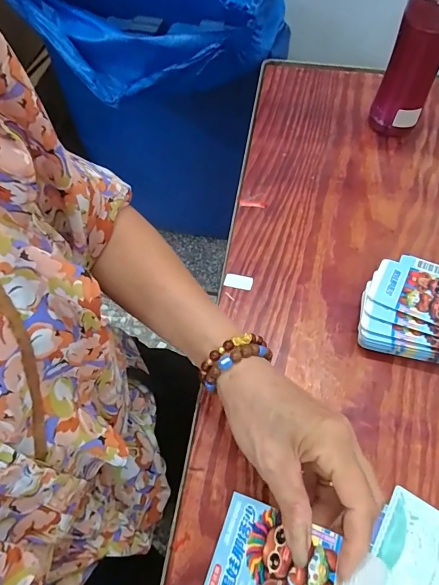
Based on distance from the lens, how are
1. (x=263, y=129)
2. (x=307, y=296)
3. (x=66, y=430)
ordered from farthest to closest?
(x=263, y=129) → (x=307, y=296) → (x=66, y=430)

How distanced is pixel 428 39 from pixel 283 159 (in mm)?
219

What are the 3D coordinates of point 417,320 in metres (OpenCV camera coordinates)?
(0.197, 0.028, 0.373)

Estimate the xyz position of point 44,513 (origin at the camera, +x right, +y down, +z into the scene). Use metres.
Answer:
(-0.115, 0.147, 0.266)

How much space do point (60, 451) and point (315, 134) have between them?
0.526 meters

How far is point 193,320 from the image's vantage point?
300 mm

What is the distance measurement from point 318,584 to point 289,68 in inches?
28.07

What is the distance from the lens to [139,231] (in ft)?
1.157

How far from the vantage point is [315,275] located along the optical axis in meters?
0.448

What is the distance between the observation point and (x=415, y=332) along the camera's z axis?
37.0 cm

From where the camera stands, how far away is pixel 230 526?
11.03 inches

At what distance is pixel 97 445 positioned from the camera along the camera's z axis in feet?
0.865

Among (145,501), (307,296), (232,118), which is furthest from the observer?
(232,118)

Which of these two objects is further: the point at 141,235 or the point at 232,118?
the point at 232,118

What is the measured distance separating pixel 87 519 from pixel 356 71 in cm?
73.0

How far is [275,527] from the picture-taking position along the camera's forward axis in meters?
0.259

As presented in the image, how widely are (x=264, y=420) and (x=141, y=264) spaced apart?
0.536ft

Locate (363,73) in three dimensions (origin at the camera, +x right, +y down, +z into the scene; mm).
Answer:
(244, -370, 630)

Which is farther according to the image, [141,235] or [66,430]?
[141,235]

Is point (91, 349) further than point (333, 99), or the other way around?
point (333, 99)

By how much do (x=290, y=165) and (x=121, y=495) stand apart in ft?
1.487

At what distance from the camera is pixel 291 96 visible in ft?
2.038

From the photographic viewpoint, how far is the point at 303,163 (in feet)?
1.773
